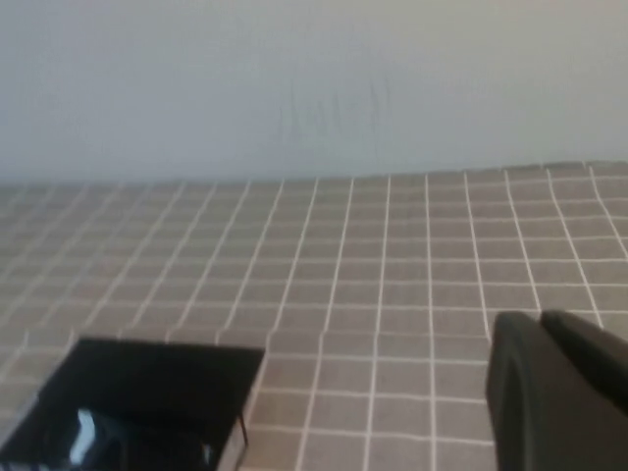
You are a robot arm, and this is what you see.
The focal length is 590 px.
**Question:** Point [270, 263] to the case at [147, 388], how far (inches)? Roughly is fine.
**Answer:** I'd say 9 in.

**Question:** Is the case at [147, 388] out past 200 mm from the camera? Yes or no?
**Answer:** Yes

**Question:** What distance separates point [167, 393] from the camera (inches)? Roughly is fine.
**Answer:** It's about 17 in away.

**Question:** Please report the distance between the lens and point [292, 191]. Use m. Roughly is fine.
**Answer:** It's about 0.76 m away.

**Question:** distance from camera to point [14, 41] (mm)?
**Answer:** About 728 mm from the camera.

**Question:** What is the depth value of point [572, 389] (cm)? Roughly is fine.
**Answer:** Approximately 9 cm.

